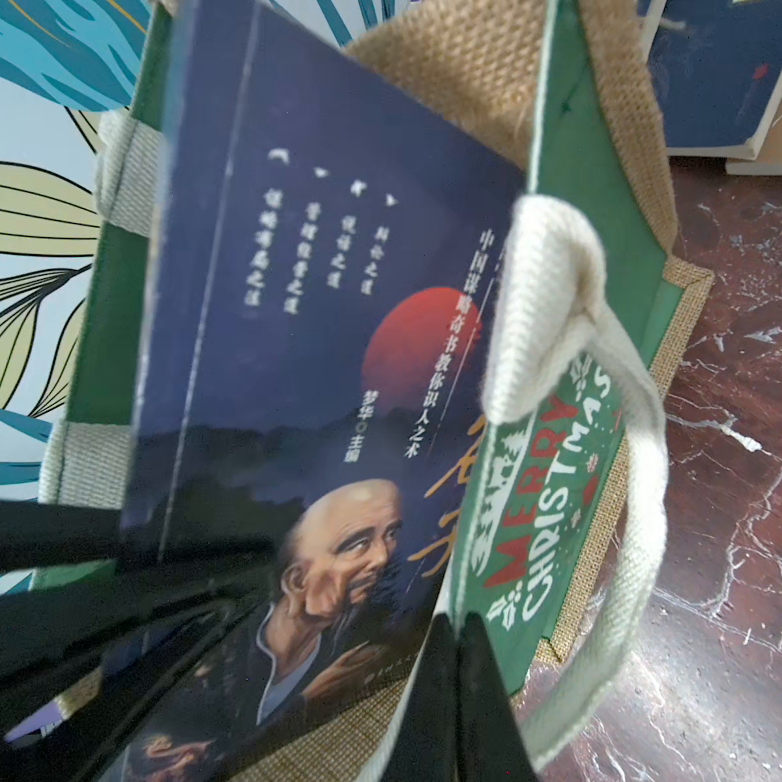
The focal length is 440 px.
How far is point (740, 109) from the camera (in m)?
0.242
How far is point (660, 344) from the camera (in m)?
0.274
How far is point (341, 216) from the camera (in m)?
0.097
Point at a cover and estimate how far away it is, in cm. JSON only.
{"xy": [336, 216], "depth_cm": 9.6}
